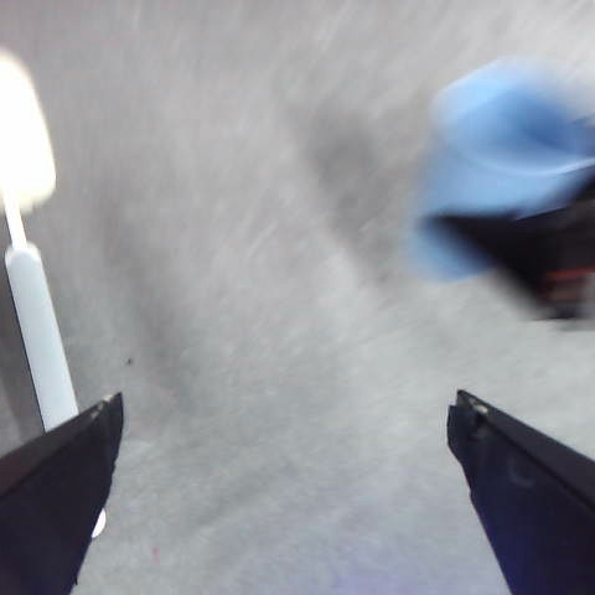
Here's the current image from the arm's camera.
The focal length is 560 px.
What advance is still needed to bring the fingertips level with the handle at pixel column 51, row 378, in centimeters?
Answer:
17.4cm
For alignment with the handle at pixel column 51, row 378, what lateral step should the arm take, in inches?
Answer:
left by 5.2in
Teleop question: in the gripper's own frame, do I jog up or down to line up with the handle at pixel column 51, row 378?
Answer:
down
